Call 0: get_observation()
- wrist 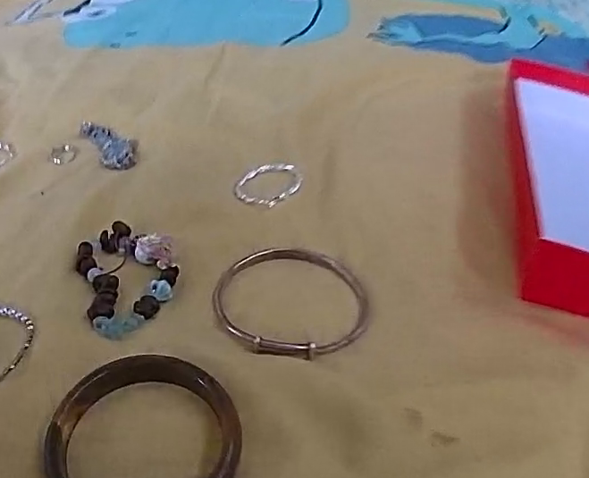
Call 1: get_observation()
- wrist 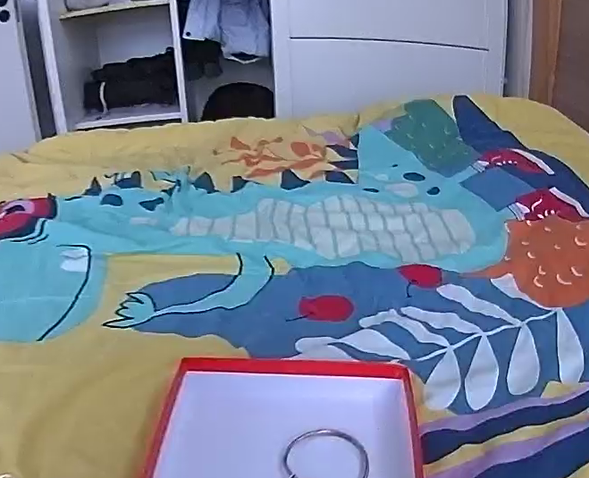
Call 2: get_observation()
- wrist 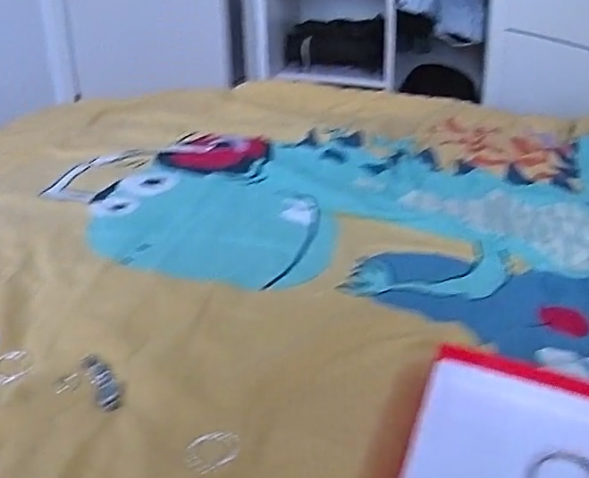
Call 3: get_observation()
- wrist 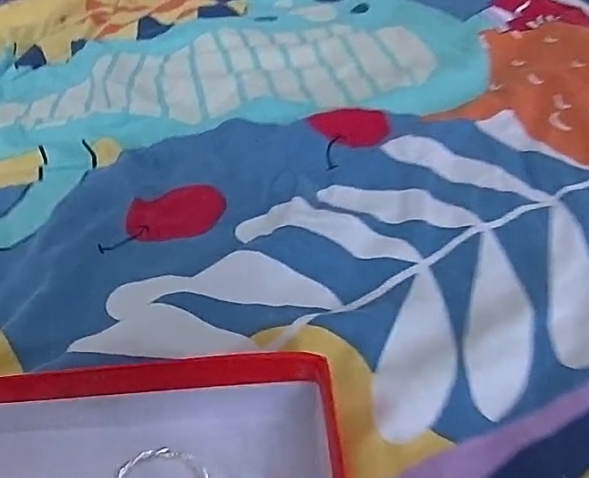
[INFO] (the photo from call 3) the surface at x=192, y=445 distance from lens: 7.9 in
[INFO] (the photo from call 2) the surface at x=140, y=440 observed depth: 15.1 in
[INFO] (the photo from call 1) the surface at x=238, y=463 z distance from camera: 16.2 in
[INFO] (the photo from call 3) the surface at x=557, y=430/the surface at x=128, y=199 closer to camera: The surface at x=557, y=430
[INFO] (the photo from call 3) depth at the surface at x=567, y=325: 9.2 in
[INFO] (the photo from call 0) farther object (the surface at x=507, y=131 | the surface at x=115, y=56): The surface at x=115, y=56
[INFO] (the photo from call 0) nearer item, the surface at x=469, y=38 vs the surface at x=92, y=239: The surface at x=92, y=239
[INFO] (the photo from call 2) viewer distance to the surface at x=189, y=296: 21.4 in
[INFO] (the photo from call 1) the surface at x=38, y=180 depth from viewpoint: 40.7 in
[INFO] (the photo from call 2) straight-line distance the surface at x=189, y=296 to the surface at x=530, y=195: 21.9 in
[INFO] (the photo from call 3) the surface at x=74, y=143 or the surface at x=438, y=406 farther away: The surface at x=74, y=143
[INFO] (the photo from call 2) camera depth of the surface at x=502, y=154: 38.1 in
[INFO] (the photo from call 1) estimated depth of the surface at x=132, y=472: 15.6 in
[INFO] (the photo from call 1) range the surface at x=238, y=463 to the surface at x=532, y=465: 9.6 in
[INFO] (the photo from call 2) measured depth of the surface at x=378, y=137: 38.9 in
